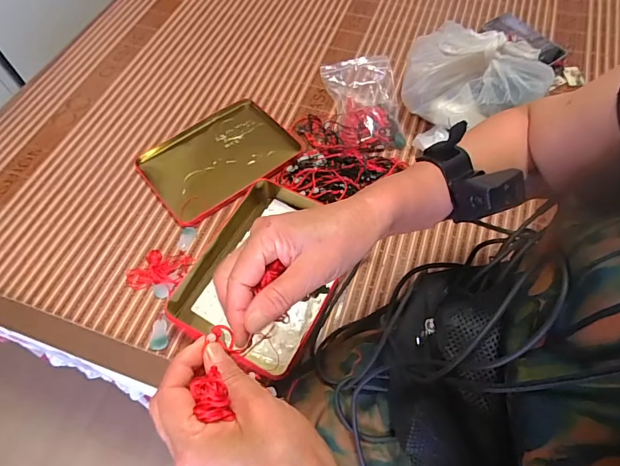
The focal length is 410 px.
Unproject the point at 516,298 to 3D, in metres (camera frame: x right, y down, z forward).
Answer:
(0.156, 0.050, 0.307)

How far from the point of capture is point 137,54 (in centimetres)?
85.4

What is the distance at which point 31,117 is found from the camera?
74.3cm

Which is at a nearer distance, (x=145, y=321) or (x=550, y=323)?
(x=550, y=323)

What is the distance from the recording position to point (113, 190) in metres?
0.677

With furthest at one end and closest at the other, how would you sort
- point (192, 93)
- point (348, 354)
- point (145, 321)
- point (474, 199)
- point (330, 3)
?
point (330, 3), point (192, 93), point (145, 321), point (348, 354), point (474, 199)

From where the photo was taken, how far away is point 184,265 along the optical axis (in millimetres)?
591

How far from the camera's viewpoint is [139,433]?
3.109 feet

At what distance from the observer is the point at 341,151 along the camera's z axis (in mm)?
670

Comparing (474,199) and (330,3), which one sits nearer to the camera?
(474,199)

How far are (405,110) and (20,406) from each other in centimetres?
111.5

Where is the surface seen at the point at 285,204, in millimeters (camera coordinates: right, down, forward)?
(-38, -43, 622)

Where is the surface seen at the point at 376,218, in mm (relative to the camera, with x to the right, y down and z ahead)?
(49, -11, 297)

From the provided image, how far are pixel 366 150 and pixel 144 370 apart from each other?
0.470 meters

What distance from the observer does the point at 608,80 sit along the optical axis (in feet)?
1.035

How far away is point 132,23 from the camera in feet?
2.907

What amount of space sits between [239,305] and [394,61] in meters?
0.680

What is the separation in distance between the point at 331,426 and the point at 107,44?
0.857 meters

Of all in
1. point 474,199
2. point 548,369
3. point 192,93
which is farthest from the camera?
point 192,93

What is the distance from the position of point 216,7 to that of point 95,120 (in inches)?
14.76

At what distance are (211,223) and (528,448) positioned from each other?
50.0 centimetres

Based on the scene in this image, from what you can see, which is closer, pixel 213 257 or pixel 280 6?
pixel 213 257

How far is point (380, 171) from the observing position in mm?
640
